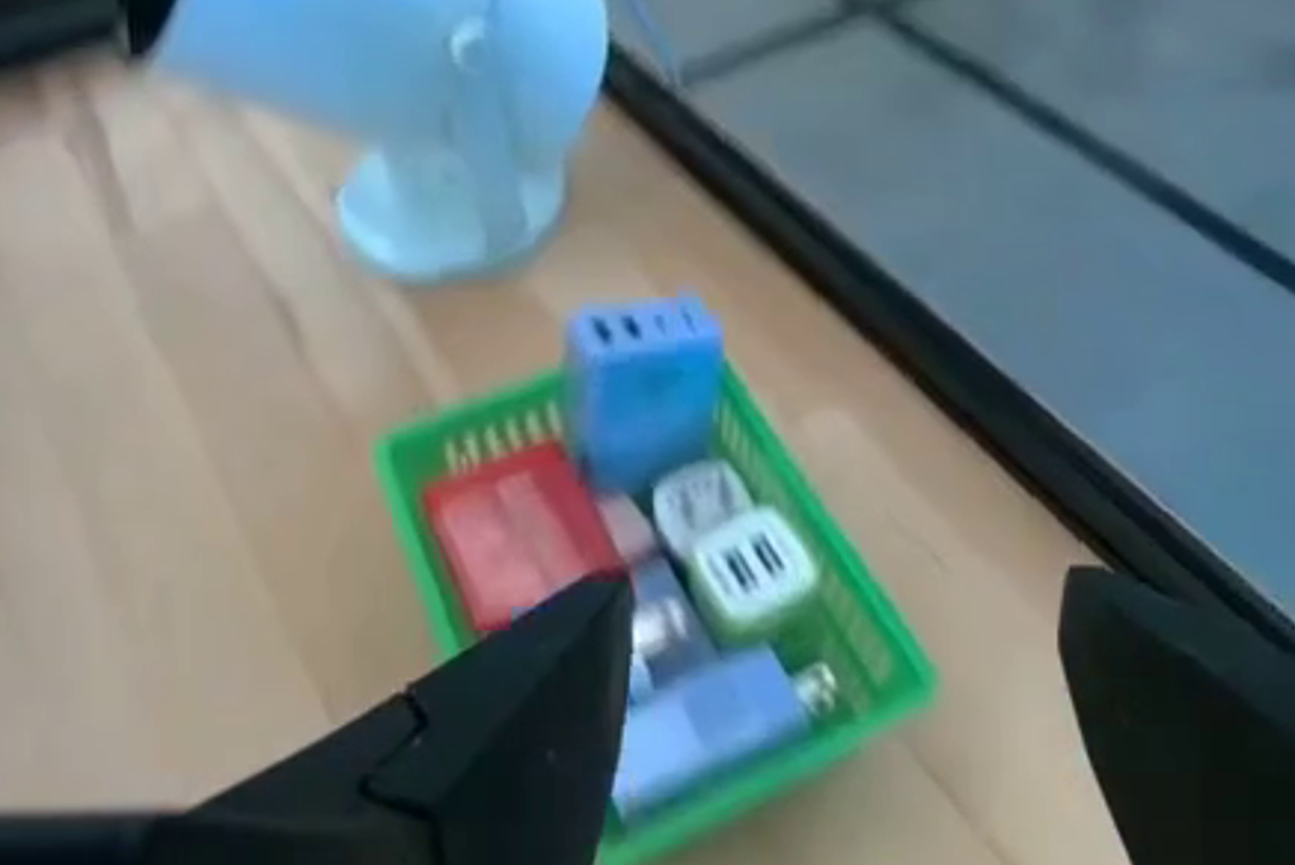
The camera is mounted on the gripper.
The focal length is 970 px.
What depth does the camera see the red packet at pixel <512, 545> at?
A. 0.171 m
B. 0.275 m
B.
What width must the gripper clear to close on the blue block at pixel <640, 376>?
A. 0.023 m
B. 0.047 m
B.
From this vantage point, how far off is the blue block at pixel <640, 376>?
A. 0.180 m
B. 0.473 m
C. 0.111 m
D. 0.292 m
D.
What is the depth value of the green basket at pixel <660, 607>?
A. 0.555 m
B. 0.265 m
B.
